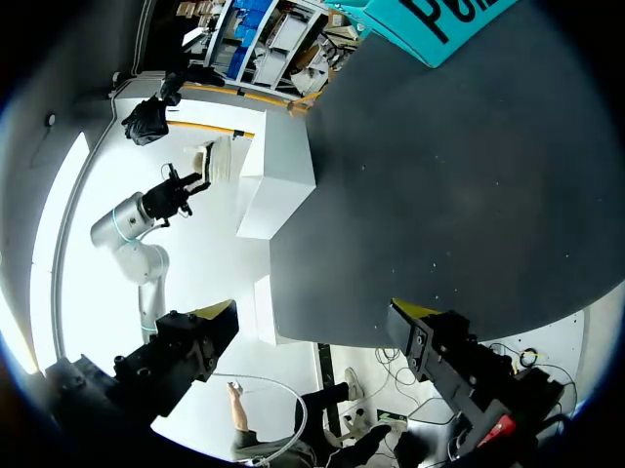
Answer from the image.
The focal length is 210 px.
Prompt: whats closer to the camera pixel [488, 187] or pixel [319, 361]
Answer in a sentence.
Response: Of pixel [319, 361] and pixel [488, 187], the one nearer the lens is pixel [488, 187].

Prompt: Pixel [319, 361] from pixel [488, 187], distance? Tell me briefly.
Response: distance from pixel [319, 361] to pixel [488, 187] is roughly 6 ft

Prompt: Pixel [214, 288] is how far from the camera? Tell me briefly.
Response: The distance from the camera to pixel [214, 288] is 4 ft.

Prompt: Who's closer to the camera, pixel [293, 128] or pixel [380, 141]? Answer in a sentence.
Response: When pixel [293, 128] and pixel [380, 141] are compared by distance to the camera, the closer is pixel [380, 141].

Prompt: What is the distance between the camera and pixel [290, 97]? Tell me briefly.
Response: Pixel [290, 97] sits 7 ft from the camera.

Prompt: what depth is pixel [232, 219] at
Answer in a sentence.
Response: From where the picture was taken, pixel [232, 219] is about 5 ft away.

